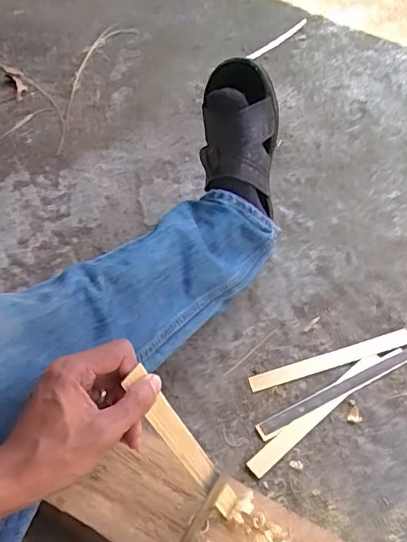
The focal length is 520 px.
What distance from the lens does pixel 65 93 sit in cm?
103.3

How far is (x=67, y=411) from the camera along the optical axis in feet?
1.16

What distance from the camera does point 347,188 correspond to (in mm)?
855

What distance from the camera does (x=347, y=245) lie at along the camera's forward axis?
2.598 feet

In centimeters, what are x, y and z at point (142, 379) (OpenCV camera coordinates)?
(-4.6, 8.2, 39.2)

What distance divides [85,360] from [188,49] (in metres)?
0.89

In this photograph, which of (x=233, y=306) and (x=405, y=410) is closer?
(x=405, y=410)

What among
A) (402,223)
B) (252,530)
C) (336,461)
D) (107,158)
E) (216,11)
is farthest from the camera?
(216,11)

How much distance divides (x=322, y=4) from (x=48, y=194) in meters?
0.79

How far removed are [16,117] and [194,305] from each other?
0.61 metres

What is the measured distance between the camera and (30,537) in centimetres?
54.7

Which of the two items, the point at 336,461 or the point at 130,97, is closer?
the point at 336,461

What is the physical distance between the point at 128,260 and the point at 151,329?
0.255ft

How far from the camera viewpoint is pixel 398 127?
942 millimetres

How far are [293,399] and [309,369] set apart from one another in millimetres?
48

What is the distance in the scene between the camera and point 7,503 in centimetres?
33.0

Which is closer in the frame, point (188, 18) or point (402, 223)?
point (402, 223)

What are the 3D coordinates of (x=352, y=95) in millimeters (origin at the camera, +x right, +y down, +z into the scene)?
(286, -335, 997)

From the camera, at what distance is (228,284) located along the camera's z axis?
2.135 feet

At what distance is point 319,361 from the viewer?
26.56 inches

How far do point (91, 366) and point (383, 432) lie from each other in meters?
0.41

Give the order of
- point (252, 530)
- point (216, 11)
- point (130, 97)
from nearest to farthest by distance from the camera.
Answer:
point (252, 530), point (130, 97), point (216, 11)

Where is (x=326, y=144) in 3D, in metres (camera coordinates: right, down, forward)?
(0.218, -0.222, 0.918)
